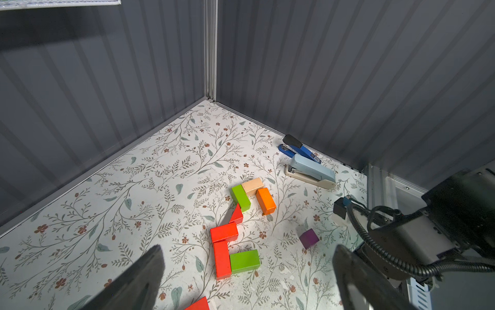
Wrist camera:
Compared with the jaws, is the red block @ [225, 233] on the left or the right? Use a full sentence.
Answer:
In the photo, the red block @ [225, 233] is found to the left of the gripper.
Where do I need to move, side to side and up and down, to be pointing at the green block @ [245, 261]? Use a full sentence.
Answer:
Lining the jaws up with the green block @ [245, 261] requires a translation of 5 mm to the left and 256 mm down.
What's the distance from the claw tips to the orange block @ [267, 203]? Use a full sentence.
Answer:
From the fingertips, the distance to the orange block @ [267, 203] comes to 364 mm.
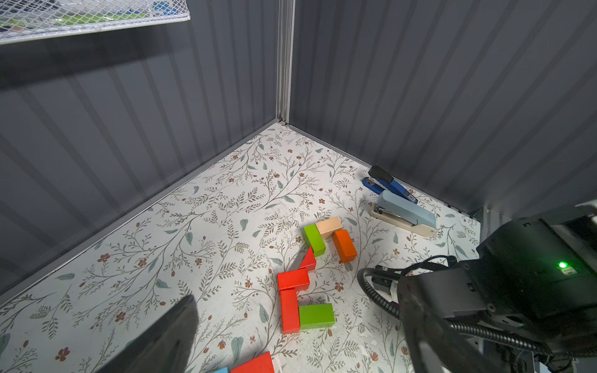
Compared with the jaws, is the green block @ [316, 315] on the left or the right? Use a full sentence.
Answer:
In the photo, the green block @ [316, 315] is found to the right of the gripper.
What's the distance from the claw tips to the orange block @ [345, 246]? Use a full sentence.
Answer:
From the fingertips, the distance to the orange block @ [345, 246] comes to 378 mm.
